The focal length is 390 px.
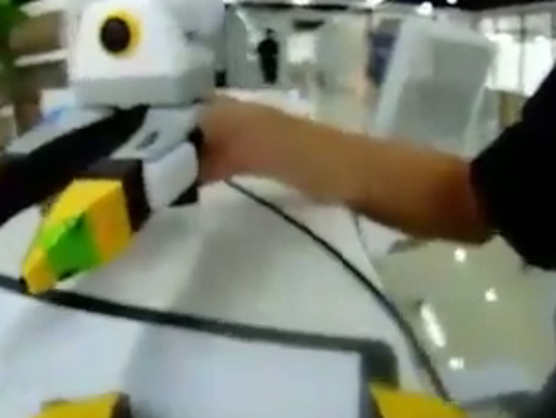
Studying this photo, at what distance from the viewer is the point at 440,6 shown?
425.6 centimetres

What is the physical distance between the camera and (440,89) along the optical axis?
73.3 cm

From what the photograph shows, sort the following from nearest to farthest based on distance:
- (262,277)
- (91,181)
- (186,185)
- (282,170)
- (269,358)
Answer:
(91,181) < (269,358) < (186,185) < (262,277) < (282,170)

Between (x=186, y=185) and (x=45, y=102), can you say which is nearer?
(x=186, y=185)

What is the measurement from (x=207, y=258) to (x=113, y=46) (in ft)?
0.47

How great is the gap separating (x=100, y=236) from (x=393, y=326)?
0.469ft

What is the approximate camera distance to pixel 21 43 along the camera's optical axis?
0.41m

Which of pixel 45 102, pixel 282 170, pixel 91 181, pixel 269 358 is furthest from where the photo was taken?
pixel 45 102

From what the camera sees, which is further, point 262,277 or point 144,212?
point 262,277

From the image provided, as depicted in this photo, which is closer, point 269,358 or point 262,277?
point 269,358

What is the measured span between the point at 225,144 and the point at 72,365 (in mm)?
181

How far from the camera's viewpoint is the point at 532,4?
3.16 m

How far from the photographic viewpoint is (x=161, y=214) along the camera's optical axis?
0.992 ft

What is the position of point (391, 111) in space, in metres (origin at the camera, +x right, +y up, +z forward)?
(0.230, 0.194, 0.733)

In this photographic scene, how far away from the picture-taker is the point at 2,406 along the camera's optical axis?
0.11 meters

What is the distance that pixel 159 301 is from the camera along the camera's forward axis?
0.19m

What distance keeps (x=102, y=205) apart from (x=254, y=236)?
0.507 feet

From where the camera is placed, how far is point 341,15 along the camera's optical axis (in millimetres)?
4664

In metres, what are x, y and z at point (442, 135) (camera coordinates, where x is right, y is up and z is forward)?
(0.383, 0.167, 0.819)

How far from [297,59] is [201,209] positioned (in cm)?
506.7

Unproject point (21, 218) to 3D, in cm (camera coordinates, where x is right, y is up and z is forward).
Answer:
(-22.3, -0.9, 28.1)

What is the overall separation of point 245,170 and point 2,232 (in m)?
0.21

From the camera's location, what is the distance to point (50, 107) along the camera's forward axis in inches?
15.18
